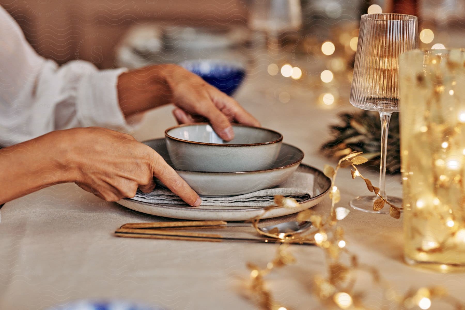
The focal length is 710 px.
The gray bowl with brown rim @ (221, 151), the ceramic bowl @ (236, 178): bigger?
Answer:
my pick is the ceramic bowl
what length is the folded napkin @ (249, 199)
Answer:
That's around 8.7 inches.
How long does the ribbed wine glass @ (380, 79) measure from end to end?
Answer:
That's around 10.1 inches.
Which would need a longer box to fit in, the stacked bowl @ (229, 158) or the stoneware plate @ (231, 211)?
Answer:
The stoneware plate, at its longest.
